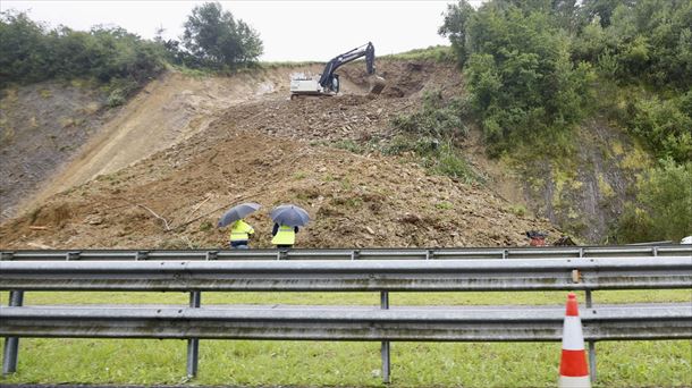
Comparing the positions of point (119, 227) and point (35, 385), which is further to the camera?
point (119, 227)

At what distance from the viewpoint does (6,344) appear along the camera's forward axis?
4445 millimetres

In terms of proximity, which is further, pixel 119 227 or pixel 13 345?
pixel 119 227

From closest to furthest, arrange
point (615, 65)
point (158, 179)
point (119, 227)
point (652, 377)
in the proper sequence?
point (652, 377) → point (119, 227) → point (158, 179) → point (615, 65)

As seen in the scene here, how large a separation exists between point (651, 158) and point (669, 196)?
267 inches

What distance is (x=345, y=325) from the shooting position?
4.03 m

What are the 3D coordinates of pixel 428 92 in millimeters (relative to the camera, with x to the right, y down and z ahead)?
(5041, -6223, 31906)

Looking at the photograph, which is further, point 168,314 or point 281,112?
point 281,112

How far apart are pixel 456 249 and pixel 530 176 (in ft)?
54.0

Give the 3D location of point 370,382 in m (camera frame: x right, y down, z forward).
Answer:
(0.19, 1.46, 4.04)

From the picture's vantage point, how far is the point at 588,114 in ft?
98.3

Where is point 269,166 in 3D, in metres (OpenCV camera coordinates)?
(-3.71, -1.35, 25.23)

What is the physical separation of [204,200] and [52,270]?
18882mm

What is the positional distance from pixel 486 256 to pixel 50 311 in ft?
29.8

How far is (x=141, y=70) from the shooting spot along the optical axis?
40.1m

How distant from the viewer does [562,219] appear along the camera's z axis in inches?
998

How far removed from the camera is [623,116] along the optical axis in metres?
29.7

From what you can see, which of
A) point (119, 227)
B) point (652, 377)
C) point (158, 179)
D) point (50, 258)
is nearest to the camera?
point (652, 377)

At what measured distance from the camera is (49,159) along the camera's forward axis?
32.4 meters

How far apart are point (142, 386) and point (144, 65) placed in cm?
4060

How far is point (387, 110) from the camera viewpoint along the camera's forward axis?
1202 inches

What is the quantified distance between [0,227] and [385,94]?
25150 millimetres

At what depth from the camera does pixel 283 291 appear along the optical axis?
421 centimetres
